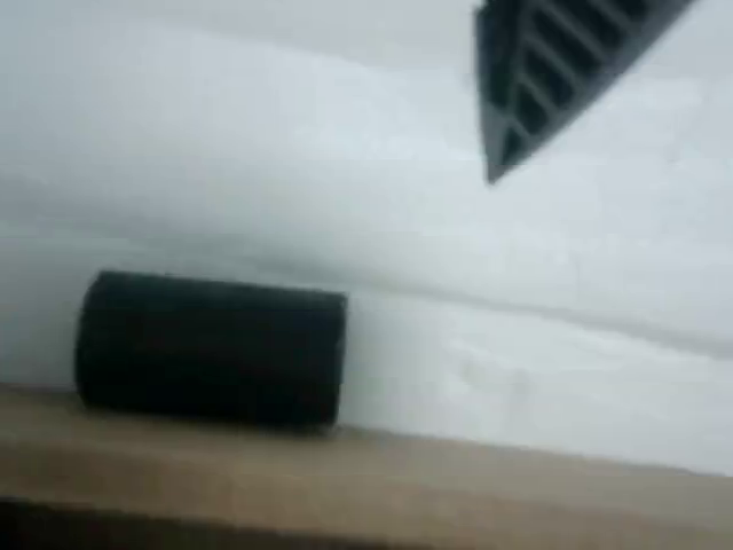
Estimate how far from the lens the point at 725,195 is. 138mm.
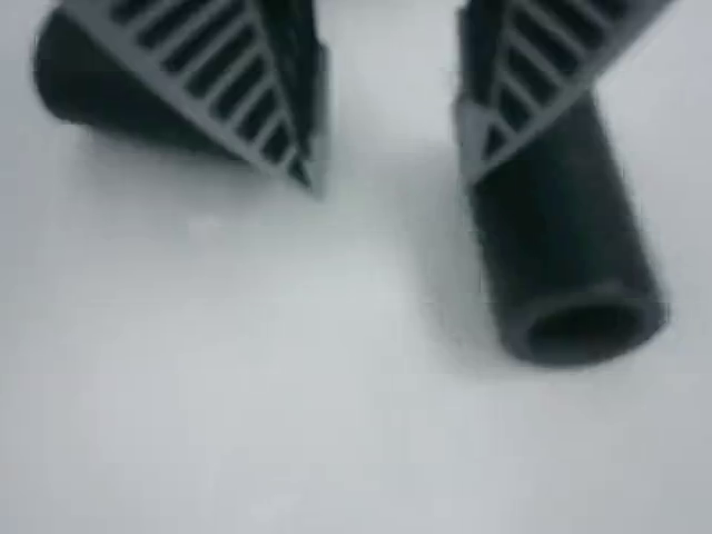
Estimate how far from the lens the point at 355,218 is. 143mm.
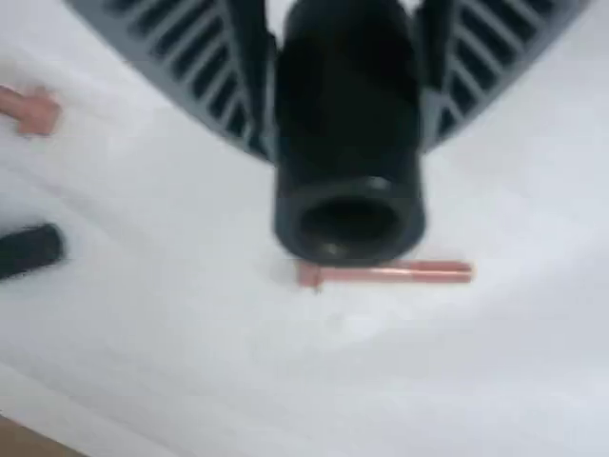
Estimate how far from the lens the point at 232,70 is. 103mm.
